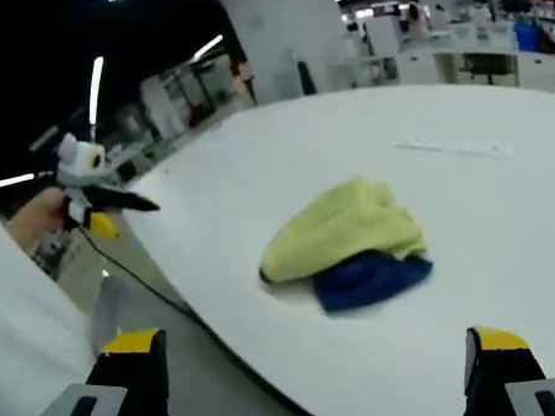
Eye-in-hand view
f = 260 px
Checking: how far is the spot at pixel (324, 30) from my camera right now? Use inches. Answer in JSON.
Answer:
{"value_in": 106.4}
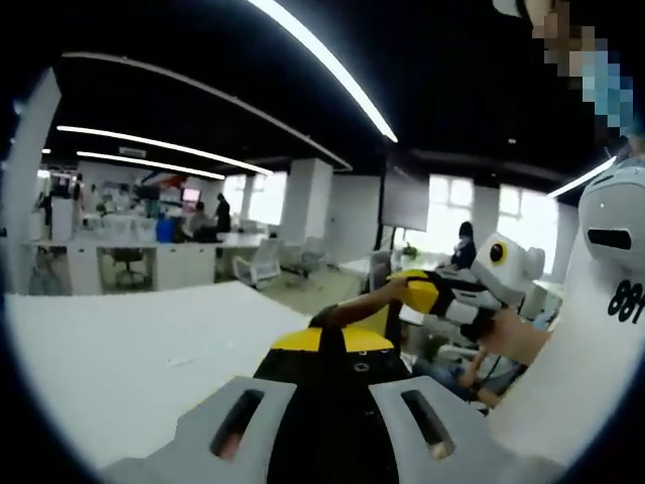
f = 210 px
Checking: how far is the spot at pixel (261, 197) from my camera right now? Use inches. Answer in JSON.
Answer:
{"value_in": 238.3}
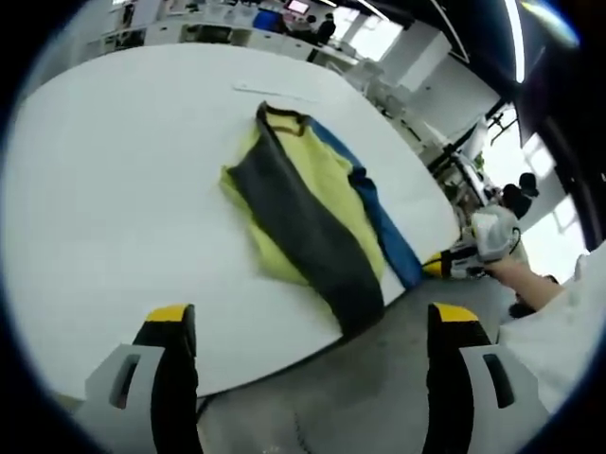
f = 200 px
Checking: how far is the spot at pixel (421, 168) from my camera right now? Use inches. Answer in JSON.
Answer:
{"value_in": 27.9}
